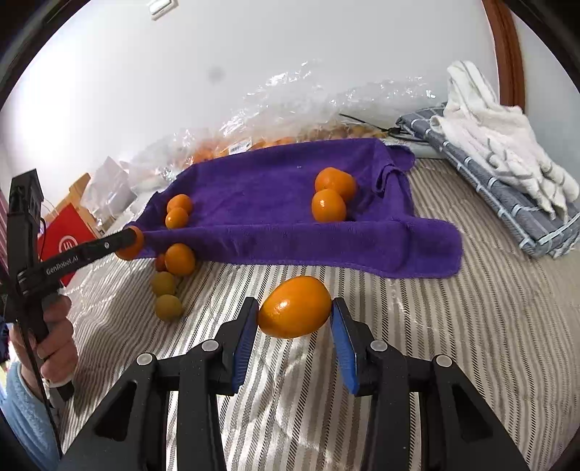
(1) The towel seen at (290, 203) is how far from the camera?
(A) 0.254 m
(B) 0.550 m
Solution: A
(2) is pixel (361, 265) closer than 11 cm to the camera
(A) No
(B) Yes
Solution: A
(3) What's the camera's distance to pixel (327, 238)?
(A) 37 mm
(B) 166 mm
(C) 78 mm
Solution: B
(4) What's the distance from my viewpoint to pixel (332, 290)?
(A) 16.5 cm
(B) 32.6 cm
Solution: A
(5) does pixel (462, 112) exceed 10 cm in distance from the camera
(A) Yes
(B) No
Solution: A
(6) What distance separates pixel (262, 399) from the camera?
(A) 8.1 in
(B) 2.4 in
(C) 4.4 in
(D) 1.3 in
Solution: C
